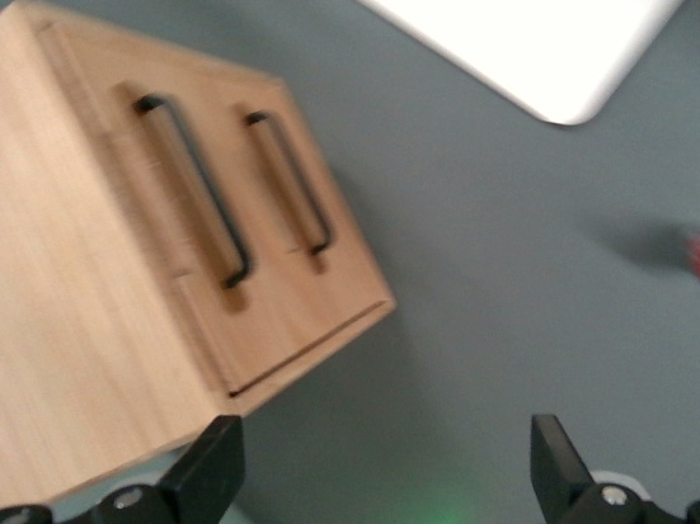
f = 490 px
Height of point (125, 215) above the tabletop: 0.34 m
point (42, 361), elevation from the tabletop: 0.35 m
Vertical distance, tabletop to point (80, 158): 0.34 m
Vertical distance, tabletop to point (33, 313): 0.35 m
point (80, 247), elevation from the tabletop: 0.35 m
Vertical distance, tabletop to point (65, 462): 0.35 m
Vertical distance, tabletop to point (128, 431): 0.35 m
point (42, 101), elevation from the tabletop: 0.34 m
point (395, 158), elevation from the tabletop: 0.00 m
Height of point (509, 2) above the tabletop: 0.00 m
